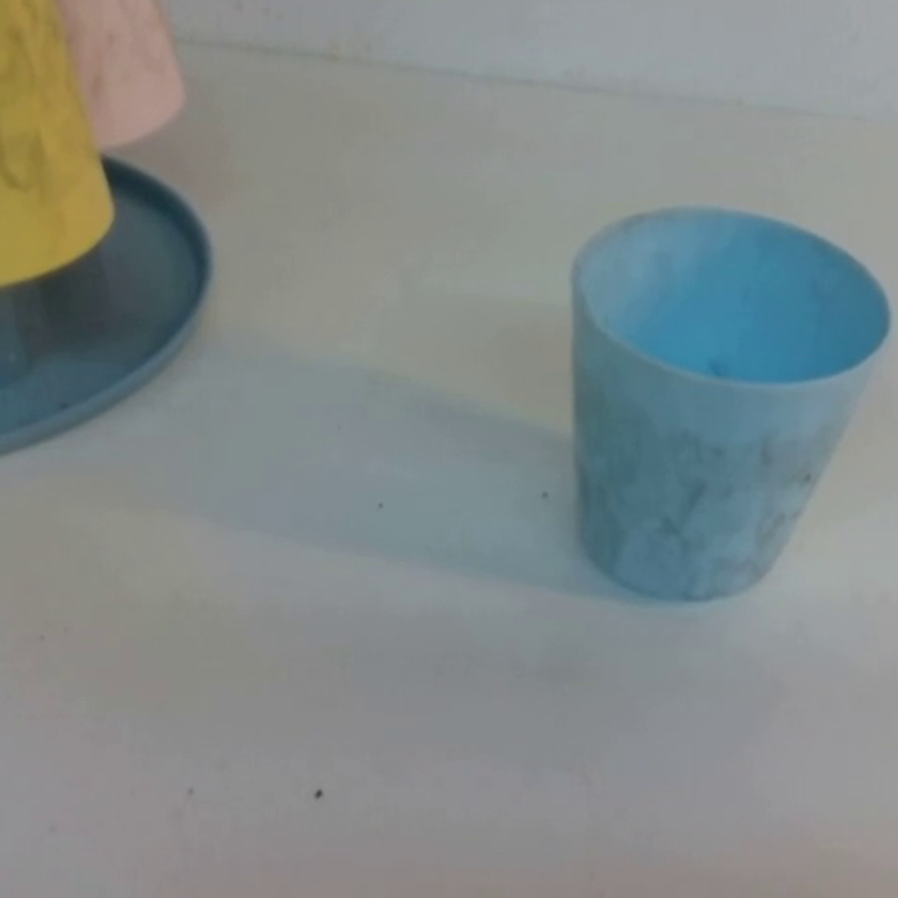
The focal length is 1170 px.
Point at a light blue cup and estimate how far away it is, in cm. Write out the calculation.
Position in the image: (730, 333)
Endpoints: (731, 213), (731, 591)
Size in pixels = 591 − 213 = 378 px
Real size ≈ 10.5 cm
Distance from the camera = focal length × real size / size in pixels = 1170 × 10.5 / 378 = 32.5 cm
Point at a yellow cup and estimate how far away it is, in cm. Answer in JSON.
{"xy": [31, 194], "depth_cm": 30.3}
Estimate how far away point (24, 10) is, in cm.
28.7
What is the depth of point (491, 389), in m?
0.40
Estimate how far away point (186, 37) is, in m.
0.57
